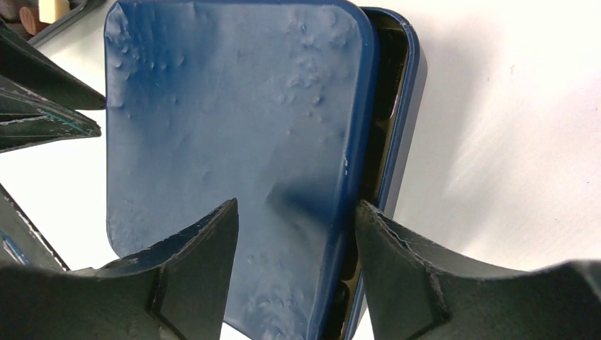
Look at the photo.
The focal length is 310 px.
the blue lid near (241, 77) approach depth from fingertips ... 55 mm
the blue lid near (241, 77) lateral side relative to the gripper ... left
